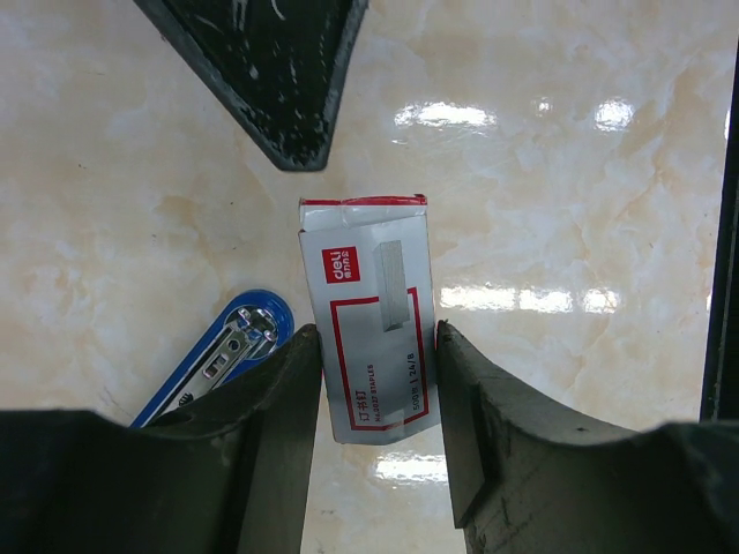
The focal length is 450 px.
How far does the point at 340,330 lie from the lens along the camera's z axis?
13.2cm

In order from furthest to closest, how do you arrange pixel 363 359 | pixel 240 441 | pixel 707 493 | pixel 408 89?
pixel 408 89
pixel 363 359
pixel 240 441
pixel 707 493

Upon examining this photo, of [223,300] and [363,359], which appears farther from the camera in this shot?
[223,300]

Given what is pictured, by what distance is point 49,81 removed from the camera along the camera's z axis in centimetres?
23.1

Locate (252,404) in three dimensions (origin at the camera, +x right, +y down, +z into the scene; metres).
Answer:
(-0.023, 0.023, 0.083)

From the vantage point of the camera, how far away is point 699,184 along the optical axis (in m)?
0.223

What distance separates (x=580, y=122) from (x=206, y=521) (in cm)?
23.2

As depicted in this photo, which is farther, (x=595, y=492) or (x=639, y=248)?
(x=639, y=248)

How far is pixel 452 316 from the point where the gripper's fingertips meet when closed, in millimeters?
93

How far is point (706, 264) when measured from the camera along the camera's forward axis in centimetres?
22.6

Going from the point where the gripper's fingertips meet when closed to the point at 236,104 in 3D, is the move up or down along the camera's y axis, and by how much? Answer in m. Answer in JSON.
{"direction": "up", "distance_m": 0.056}

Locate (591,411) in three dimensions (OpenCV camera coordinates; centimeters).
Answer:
(11.4, 7.0, 23.5)

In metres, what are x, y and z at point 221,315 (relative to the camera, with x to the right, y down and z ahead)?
(-0.079, 0.020, 0.232)

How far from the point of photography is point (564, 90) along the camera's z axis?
22.2 centimetres

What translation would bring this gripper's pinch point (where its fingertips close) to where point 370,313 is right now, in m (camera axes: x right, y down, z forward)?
(-0.002, -0.009, -0.019)

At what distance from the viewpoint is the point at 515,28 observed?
0.722 feet

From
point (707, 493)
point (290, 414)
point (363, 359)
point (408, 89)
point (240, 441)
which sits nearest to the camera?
point (707, 493)

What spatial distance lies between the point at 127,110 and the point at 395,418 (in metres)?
0.208

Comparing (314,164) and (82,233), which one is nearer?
(314,164)

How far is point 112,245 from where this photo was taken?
23.8cm

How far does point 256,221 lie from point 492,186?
4.79 inches

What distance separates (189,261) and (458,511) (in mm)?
188

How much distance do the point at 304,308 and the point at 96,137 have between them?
0.460 ft

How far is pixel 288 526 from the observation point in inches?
3.84

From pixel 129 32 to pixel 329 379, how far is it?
212 millimetres

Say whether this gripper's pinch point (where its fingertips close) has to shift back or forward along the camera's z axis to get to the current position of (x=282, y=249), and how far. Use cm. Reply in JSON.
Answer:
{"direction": "forward", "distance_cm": 8.5}

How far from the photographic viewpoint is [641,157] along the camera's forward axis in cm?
22.3
